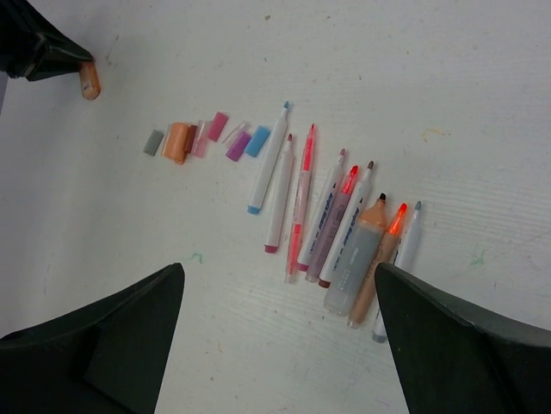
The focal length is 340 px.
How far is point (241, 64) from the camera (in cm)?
36.4
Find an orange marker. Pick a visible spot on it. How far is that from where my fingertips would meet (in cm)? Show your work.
Where the fingertips would meet: at (279, 253), depth ~ 14.9 cm
Orange marker: at (391, 237), depth ~ 26.4 cm
Ahead = object depth - fingertip depth = 26.4 - 14.9 = 11.5 cm
Right of the fingertips ~ 8.6 cm
Down from the fingertips ~ 0.2 cm
Straight-line distance = sqrt(ahead**2 + right**2 + down**2) = sqrt(11.5**2 + 8.6**2 + 0.2**2) = 14.4 cm
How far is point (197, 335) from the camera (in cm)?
35.0
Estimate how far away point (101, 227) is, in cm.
44.4
